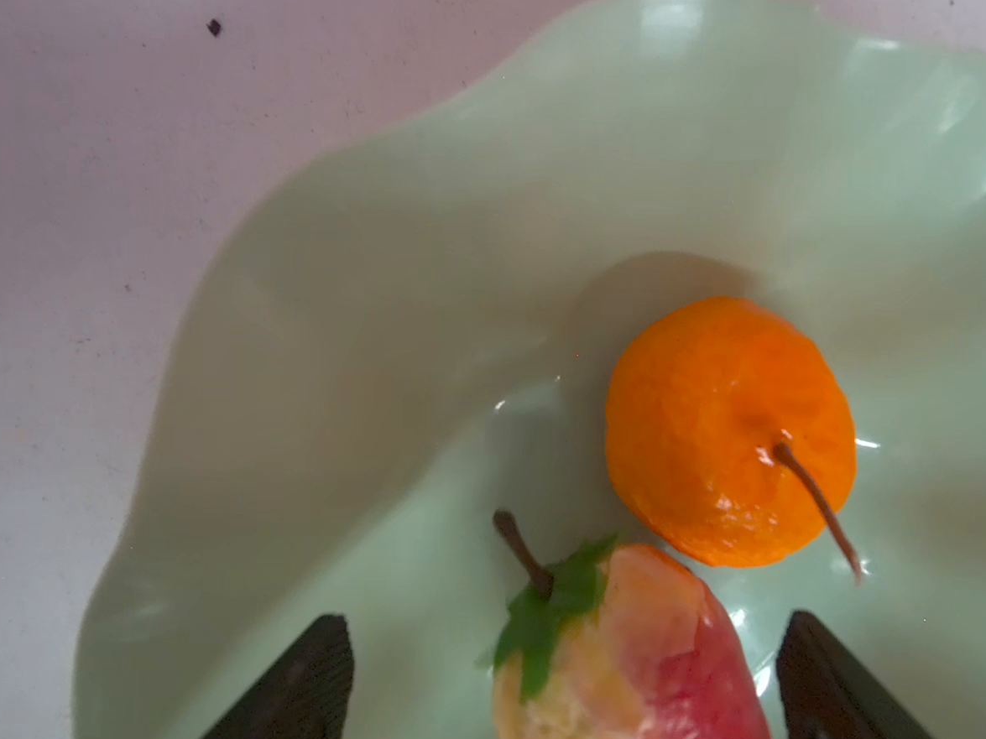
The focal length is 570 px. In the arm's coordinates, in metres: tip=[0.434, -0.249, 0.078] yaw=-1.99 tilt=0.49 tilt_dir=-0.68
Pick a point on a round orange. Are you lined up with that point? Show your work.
Round orange: pixel (722, 385)
Going straight down, the gripper lands at: (521, 534)
Gap right in the picture ~ 0.039 m
Gap up in the picture ~ 0.040 m
Picture right, in the arm's axes = (cos(yaw), sin(yaw)) = (cos(-1.99), sin(-1.99)) = (-0.407, -0.913)
Picture up, in the arm's axes = (-sin(yaw), cos(yaw)) = (0.913, -0.407)
Move = gap right * picture right + gap up * picture up = 0.039 * (-0.407, -0.913) + 0.040 * (0.913, -0.407) = (0.021, -0.052) m
Goal = tip + move = (0.434, -0.249) + (0.021, -0.052) = (0.455, -0.301) m
Length of the move = sqrt(0.021**2 + (-0.052)**2) = 0.056 m
Lined up (within 0.02 m)? 0.056 >= 0.02, so no
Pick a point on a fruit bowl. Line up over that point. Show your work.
Fruit bowl: pixel (924, 276)
Going straight down, the gripper lands at: (521, 534)
Gap right in the picture ~ 0.091 m
Gap up in the picture ~ 0.063 m
Picture right, in the arm's axes = (cos(yaw), sin(yaw)) = (cos(-1.99), sin(-1.99)) = (-0.407, -0.913)
Picture up, in the arm's axes = (-sin(yaw), cos(yaw)) = (0.913, -0.407)
Move = gap right * picture right + gap up * picture up = 0.091 * (-0.407, -0.913) + 0.063 * (0.913, -0.407) = (0.020, -0.109) m
Goal = tip + move = (0.434, -0.249) + (0.020, -0.109) = (0.454, -0.358) m
Length of the move = sqrt(0.020**2 + (-0.109)**2) = 0.111 m
Lined up to begin with (within 0.02 m)? 0.111 >= 0.02, so no
